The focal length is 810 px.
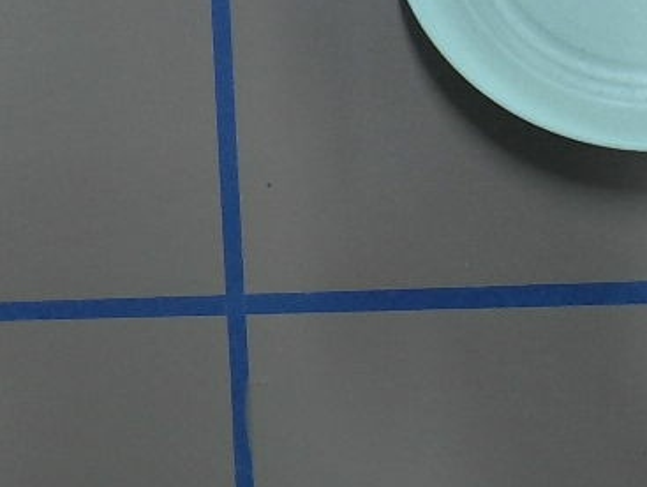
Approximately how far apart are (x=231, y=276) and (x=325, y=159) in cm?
7.5

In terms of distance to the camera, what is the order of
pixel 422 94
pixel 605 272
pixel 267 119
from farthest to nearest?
pixel 267 119 → pixel 422 94 → pixel 605 272

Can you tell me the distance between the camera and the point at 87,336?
434 mm

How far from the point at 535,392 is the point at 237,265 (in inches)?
6.13

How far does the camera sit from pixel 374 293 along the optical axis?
1.263 ft

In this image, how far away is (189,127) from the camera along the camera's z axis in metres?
0.412

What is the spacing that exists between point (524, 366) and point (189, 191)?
18.5cm

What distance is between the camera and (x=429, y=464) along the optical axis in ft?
1.243

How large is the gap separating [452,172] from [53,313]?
0.734 ft

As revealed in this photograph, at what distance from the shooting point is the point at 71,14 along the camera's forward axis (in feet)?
1.415

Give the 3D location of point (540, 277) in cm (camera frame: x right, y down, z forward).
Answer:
(9.8, 1.5, 36.0)

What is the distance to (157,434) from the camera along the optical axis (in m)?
0.423

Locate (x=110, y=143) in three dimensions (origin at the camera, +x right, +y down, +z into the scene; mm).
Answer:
(-109, -51, 426)

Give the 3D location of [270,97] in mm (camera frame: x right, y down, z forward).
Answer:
(-25, -71, 398)

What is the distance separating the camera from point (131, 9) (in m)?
0.420

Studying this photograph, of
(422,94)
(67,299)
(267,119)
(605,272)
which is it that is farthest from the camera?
(67,299)

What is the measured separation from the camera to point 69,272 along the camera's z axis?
0.436 m

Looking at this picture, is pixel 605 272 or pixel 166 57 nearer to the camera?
pixel 605 272

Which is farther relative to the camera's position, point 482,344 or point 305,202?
point 305,202

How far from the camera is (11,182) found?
1.462 feet

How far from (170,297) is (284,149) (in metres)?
0.096

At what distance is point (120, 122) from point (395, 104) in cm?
14.4

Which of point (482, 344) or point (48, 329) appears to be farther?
point (48, 329)
